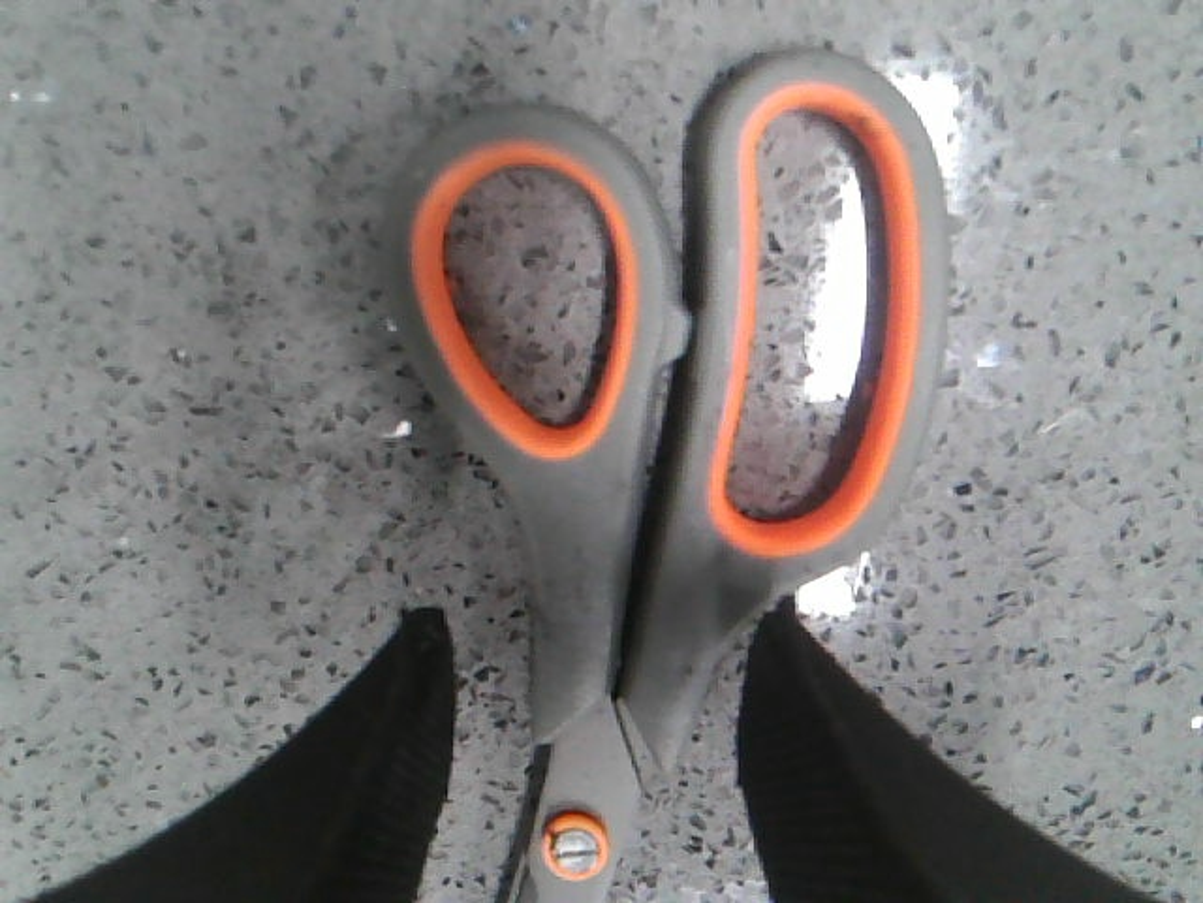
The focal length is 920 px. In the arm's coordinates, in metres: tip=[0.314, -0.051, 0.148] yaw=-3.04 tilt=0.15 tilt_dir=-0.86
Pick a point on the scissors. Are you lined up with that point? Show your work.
Scissors: pixel (658, 375)
Going straight down, the gripper lands at: (609, 608)
Offset right in the picture ≈ 0.006 m
Offset up in the picture ≈ 0.035 m
Picture right, in the arm's axes = (cos(yaw), sin(yaw)) = (cos(-3.04), sin(-3.04)) = (-0.995, -0.101)
Picture up, in the arm's axes = (-sin(yaw), cos(yaw)) = (0.101, -0.995)
Move = offset right × picture right + offset up × picture up = 0.006 × (-0.995, -0.101) + 0.035 × (0.101, -0.995) = (-0.002, -0.035) m
Goal = tip + move = (0.314, -0.051) + (-0.002, -0.035) = (0.312, -0.086) m
Distance to move = √((-0.002)² + (-0.035)²) = 0.035 m
Lined up (within 0.02 m)? 0.035 ≥ 0.02, so no
